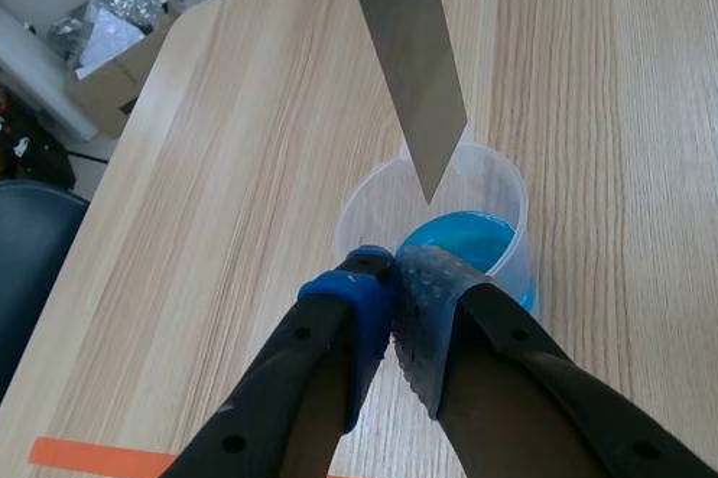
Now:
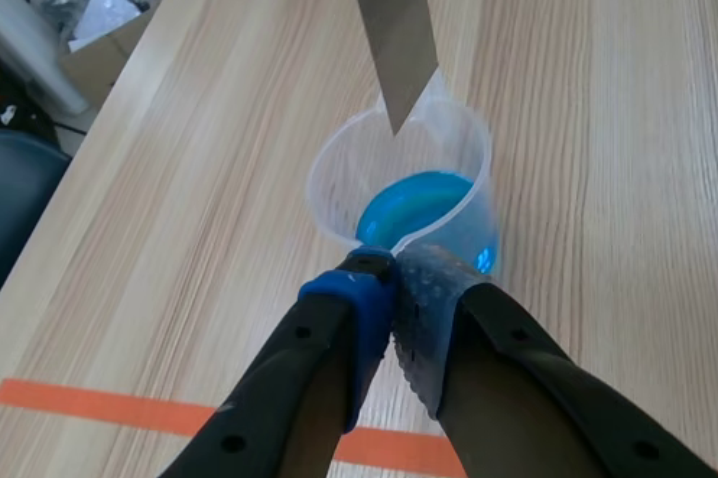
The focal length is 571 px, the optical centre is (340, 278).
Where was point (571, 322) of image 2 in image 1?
[619, 367]
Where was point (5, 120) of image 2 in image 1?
[19, 153]
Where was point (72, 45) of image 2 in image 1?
[80, 73]
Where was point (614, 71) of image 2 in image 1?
[643, 90]
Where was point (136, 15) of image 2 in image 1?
[140, 38]
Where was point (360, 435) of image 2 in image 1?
out of view
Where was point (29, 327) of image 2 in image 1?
[58, 382]
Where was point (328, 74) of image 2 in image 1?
[342, 105]
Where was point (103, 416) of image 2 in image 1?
[139, 476]
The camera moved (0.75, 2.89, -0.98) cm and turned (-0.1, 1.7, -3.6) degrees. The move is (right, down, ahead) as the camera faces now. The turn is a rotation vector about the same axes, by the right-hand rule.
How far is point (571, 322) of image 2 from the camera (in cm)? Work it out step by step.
In image 1: (619, 367)
Lens distortion: small
Without the rotation = (619, 367) rotated by (0.1, -1.7, 3.6) degrees = (592, 381)
Parallax in y = 381 - 322 = 59 px
Pixels from centre = 381 - 278 = 103 px
Depth = (focal length × move down - pixels from centre × move ahead) / parallax = (571 × 2.89 - 103 × (-0.98)) / 59 = (1650.19 - (-100.94)) / 59 = 1751.13 / 59 = 29.7 cm
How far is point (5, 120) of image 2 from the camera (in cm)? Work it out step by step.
In image 1: (19, 153)
Lens distortion: small
Without the rotation = (19, 153) rotated by (0.1, -1.7, 3.6) degrees = (5, 129)
Parallax in y = 129 - 120 = 9 px, too small to triangulate
Estimated depth ≈ 184.9 cm
